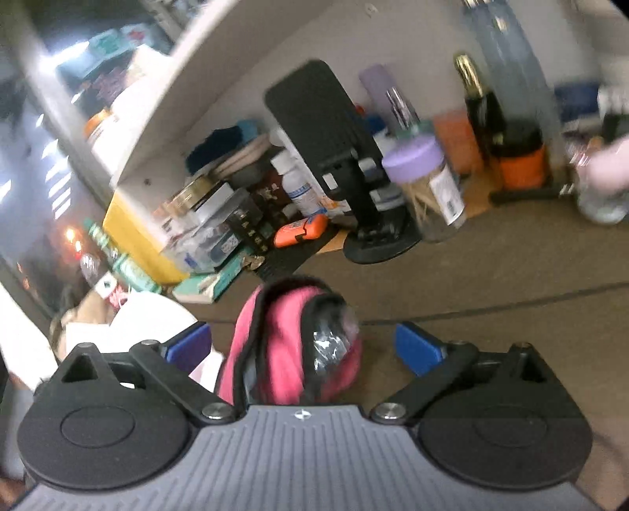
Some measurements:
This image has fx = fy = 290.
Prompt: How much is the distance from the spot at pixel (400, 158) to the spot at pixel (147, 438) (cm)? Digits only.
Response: 19.9

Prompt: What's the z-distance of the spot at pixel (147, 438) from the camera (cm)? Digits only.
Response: 4.3

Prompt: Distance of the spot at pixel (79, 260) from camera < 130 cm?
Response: yes

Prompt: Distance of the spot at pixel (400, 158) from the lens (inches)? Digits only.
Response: 7.3

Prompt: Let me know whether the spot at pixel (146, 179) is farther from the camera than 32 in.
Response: no

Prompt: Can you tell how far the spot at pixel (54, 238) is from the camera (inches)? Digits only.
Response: 30.1

